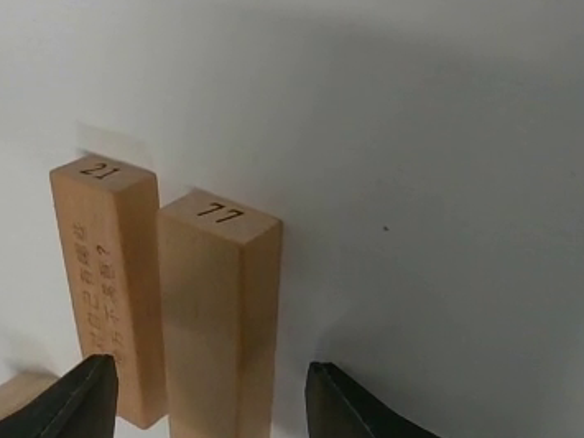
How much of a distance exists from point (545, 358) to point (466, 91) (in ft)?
0.159

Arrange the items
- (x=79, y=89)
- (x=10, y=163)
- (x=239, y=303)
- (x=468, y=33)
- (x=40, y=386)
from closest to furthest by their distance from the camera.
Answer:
(x=468, y=33) < (x=239, y=303) < (x=79, y=89) < (x=10, y=163) < (x=40, y=386)

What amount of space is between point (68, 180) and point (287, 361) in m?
0.069

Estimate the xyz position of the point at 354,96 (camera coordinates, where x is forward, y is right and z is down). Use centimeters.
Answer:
(12.0, 1.1, -2.2)

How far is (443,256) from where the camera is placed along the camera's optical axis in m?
0.121

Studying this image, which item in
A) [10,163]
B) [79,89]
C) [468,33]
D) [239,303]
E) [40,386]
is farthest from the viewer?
[40,386]

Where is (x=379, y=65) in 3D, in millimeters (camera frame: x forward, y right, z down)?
(115, 15, -26)

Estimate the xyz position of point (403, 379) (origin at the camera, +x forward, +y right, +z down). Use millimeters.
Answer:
(136, 23, 34)

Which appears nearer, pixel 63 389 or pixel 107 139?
pixel 63 389

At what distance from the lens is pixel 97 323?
170 mm

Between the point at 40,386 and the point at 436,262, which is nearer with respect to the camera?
the point at 436,262

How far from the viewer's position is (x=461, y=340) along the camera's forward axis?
0.410ft

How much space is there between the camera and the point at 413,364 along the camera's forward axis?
133 millimetres

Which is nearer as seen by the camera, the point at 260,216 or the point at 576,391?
the point at 576,391

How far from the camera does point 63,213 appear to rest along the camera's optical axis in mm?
160

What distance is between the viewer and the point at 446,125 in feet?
0.368

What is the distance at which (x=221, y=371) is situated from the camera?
0.478 feet

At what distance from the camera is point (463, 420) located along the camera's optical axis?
0.431ft

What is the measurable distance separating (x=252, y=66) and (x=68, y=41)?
5.6 centimetres

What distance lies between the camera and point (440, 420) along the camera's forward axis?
135 mm

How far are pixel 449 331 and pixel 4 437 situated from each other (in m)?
0.082

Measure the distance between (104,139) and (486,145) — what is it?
95mm
